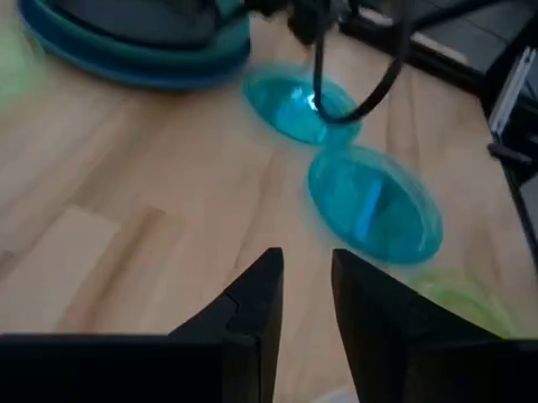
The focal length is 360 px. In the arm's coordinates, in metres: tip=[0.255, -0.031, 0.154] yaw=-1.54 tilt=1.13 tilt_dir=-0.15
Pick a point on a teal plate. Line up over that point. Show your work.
Teal plate: at (377, 206)
Where the gripper would land: below the picture
Error right in the picture ≈ 0.158 m
Error up in the picture ≈ 0.205 m
Picture right, in the arm's axes = (cos(yaw), sin(yaw)) = (cos(-1.54), sin(-1.54)) = (0.031, -1.000)
Picture up, in the arm's axes = (-sin(yaw), cos(yaw)) = (1.000, 0.031)
Move = error right * picture right + error up * picture up = 0.158 * (0.031, -1.000) + 0.205 * (1.000, 0.031) = (0.210, -0.152) m
Goal = tip + move = (0.255, -0.031) + (0.210, -0.152) = (0.465, -0.183) m
Distance to move = sqrt(0.210^2 + (-0.152)^2) = 0.259 m
Lined up to begin with (within 0.02 m)? 0.259 >= 0.02, so no
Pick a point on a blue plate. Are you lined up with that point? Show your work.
Blue plate: at (87, 56)
Where the gripper would land: below the picture
Error right in the picture ≈ -0.162 m
Error up in the picture ≈ 0.291 m
Picture right, in the arm's axes = (cos(yaw), sin(yaw)) = (cos(-1.54), sin(-1.54)) = (0.031, -1.000)
Picture up, in the arm's axes = (-sin(yaw), cos(yaw)) = (1.000, 0.031)
Move = error right * picture right + error up * picture up = -0.162 * (0.031, -1.000) + 0.291 * (1.000, 0.031) = (0.286, 0.171) m
Goal = tip + move = (0.255, -0.031) + (0.286, 0.171) = (0.541, 0.140) m
Distance to move = sqrt(0.286^2 + 0.171^2) = 0.333 m
Lined up (within 0.02 m)? 0.333 >= 0.02, so no
